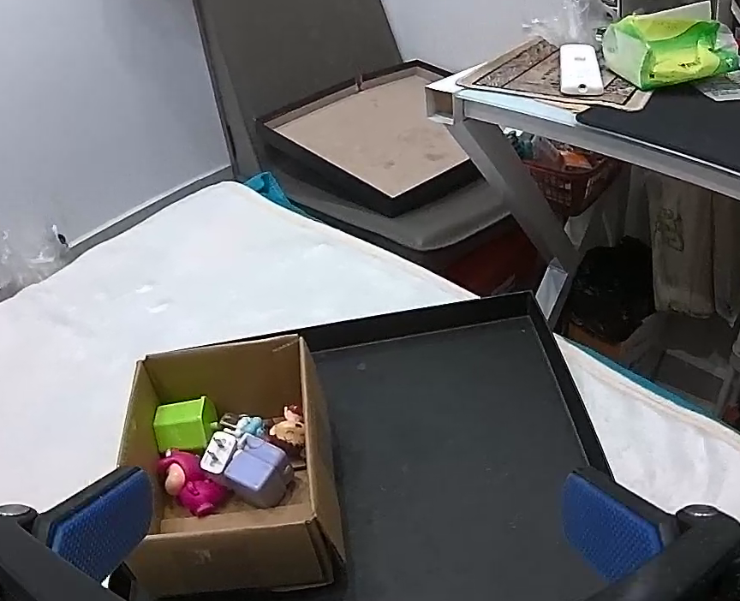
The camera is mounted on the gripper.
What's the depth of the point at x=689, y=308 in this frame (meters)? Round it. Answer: 0.85 m
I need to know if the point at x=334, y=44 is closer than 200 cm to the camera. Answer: Yes
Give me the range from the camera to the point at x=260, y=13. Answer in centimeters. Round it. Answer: 108 cm
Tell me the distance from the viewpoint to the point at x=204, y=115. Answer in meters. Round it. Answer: 1.96 m
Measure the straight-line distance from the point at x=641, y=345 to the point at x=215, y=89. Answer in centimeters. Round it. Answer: 155 cm
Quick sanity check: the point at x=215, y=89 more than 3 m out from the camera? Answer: No
